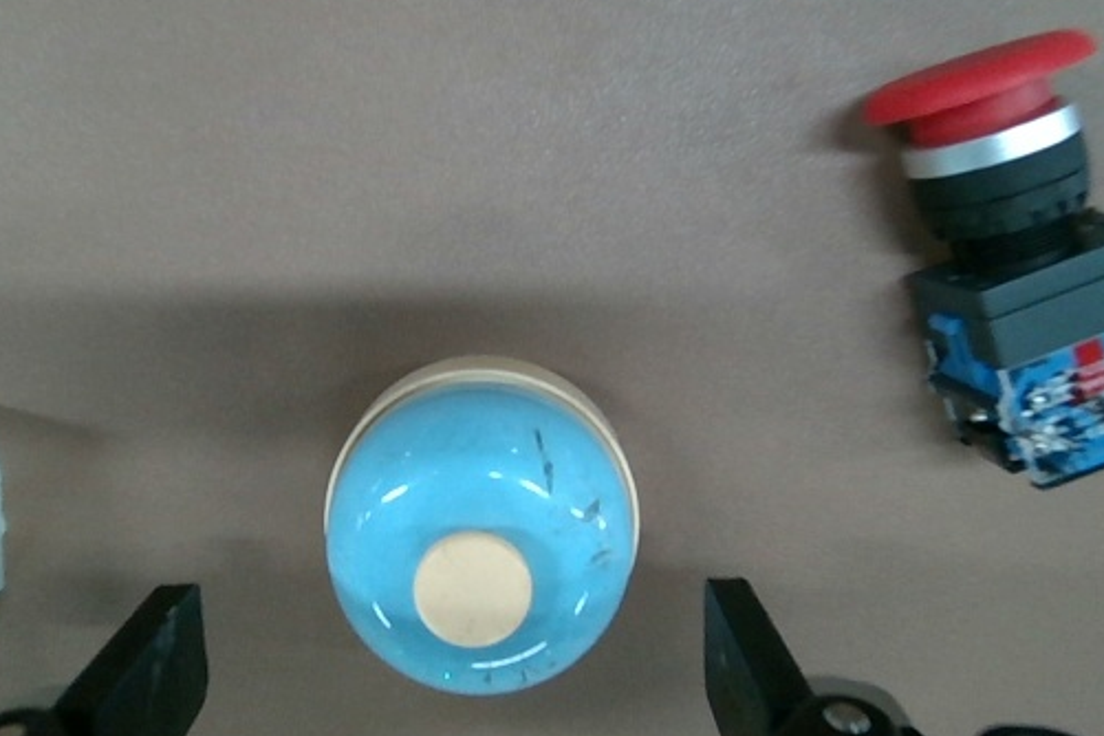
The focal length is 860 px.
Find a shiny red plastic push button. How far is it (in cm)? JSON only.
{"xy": [977, 95], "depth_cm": 14.2}
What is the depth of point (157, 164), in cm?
17.7
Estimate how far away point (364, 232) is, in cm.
17.8
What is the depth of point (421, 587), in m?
0.144
